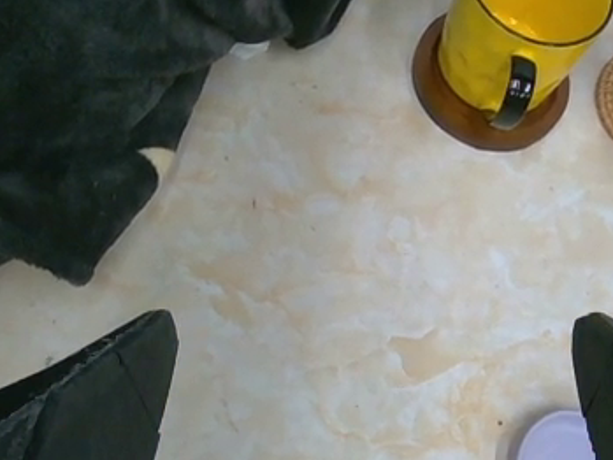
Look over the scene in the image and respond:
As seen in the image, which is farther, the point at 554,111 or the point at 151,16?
the point at 554,111

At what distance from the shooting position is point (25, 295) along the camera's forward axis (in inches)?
15.28

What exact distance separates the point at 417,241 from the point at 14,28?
256mm

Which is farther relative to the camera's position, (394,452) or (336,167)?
(336,167)

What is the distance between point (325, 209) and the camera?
421mm

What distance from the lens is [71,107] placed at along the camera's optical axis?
0.284m

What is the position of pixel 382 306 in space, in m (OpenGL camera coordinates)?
(0.045, -0.045, -0.402)

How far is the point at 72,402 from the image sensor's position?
0.339 ft

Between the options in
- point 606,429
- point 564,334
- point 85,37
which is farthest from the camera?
point 564,334

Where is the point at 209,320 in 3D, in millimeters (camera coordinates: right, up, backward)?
(-53, -51, -391)

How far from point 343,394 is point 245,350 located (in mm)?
60

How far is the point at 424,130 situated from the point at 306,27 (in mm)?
101

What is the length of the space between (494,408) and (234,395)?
14.8 cm

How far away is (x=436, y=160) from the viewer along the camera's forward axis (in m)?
0.440

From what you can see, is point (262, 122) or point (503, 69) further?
point (262, 122)

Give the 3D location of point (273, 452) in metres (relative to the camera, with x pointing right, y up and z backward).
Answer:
(-0.017, -0.119, -0.368)

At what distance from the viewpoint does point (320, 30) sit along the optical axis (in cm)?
42.0

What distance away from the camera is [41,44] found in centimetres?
24.7

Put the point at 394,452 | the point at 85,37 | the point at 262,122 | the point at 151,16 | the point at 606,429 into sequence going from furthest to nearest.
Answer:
the point at 262,122 > the point at 394,452 > the point at 151,16 > the point at 85,37 > the point at 606,429

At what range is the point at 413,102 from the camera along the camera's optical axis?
455 mm

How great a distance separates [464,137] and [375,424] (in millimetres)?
191

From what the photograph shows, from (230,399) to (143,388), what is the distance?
25.2 centimetres

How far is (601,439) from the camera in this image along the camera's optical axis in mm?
126
